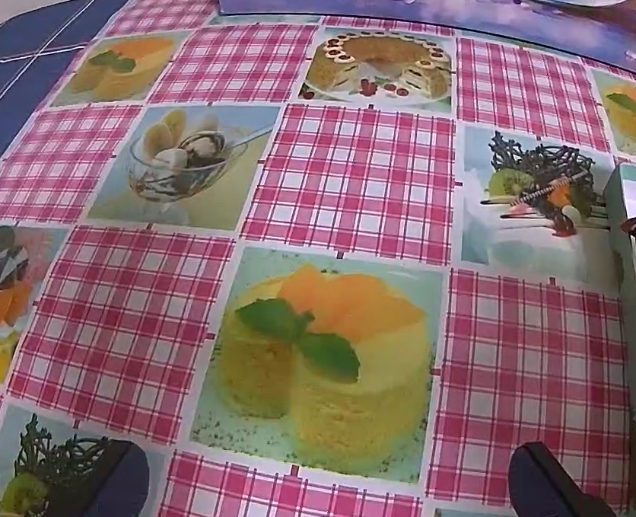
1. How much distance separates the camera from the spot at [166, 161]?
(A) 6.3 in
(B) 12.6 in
B
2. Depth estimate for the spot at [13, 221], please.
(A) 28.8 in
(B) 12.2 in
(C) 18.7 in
B
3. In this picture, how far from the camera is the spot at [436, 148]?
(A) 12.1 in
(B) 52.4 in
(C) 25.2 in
A
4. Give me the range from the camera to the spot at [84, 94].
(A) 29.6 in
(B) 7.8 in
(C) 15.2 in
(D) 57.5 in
C
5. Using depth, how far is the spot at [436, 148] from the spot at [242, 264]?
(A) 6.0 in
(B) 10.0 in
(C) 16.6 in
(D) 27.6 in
A
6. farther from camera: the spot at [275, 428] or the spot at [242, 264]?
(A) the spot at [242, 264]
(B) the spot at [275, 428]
A
